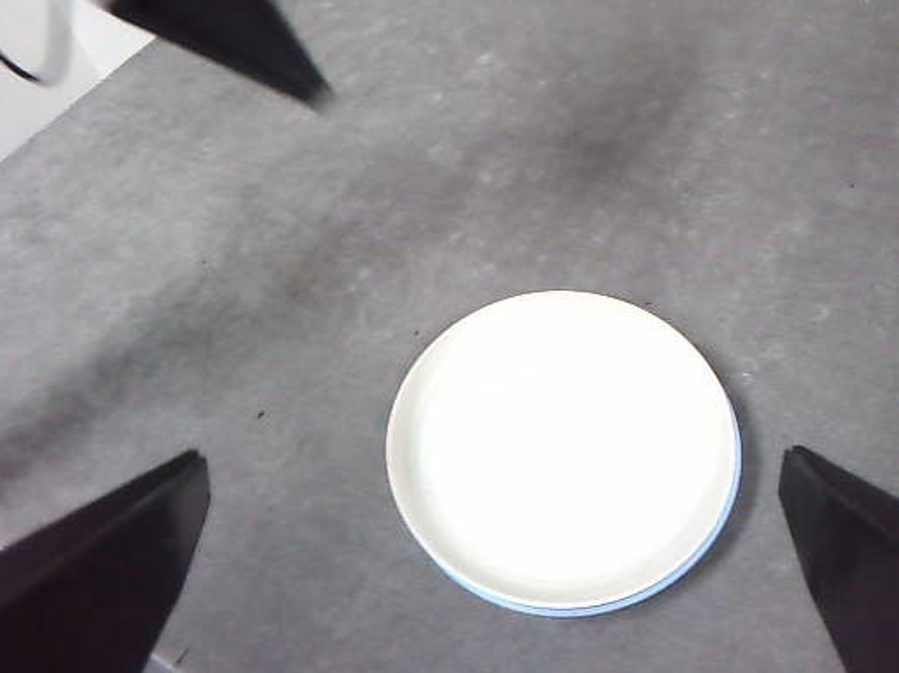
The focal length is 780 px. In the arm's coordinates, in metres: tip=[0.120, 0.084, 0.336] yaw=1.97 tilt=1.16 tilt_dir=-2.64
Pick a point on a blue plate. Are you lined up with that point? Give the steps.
Blue plate: pixel (697, 557)
Where the gripper would land if it went straight down: below the image
Error right in the image ~ 0.041 m
Error up in the image ~ 0.120 m
Image right, in the arm's axes = (cos(yaw), sin(yaw)) = (cos(1.97), sin(1.97)) = (-0.389, 0.921)
Image up, in the arm's axes = (-sin(yaw), cos(yaw)) = (-0.921, -0.389)
Move = error right * image right + error up * image up = 0.041 * (-0.389, 0.921) + 0.120 * (-0.921, -0.389) = (-0.126, -0.009) m
Target = tip + move = (0.120, 0.084) + (-0.126, -0.009) = (-0.006, 0.075) m
Distance to move = sqrt((-0.126)**2 + (-0.009)**2) = 0.126 m
Lined up (within 0.02 m)? 0.126 >= 0.02, so no
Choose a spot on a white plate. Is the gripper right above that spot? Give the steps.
White plate: pixel (565, 447)
Where the gripper would land if it went straight down: below the image
Error right in the image ~ -0.025 m
Error up in the image ~ 0.200 m
Image right, in the arm's axes = (cos(yaw), sin(yaw)) = (cos(1.97), sin(1.97)) = (-0.389, 0.921)
Image up, in the arm's axes = (-sin(yaw), cos(yaw)) = (-0.921, -0.389)
Move = error right * image right + error up * image up = -0.025 * (-0.389, 0.921) + 0.200 * (-0.921, -0.389) = (-0.174, -0.101) m
Target = tip + move = (0.120, 0.084) + (-0.174, -0.101) = (-0.054, -0.017) m
Distance to move = sqrt((-0.174)**2 + (-0.101)**2) = 0.201 m
Lined up (within 0.02 m)? 0.201 >= 0.02, so no
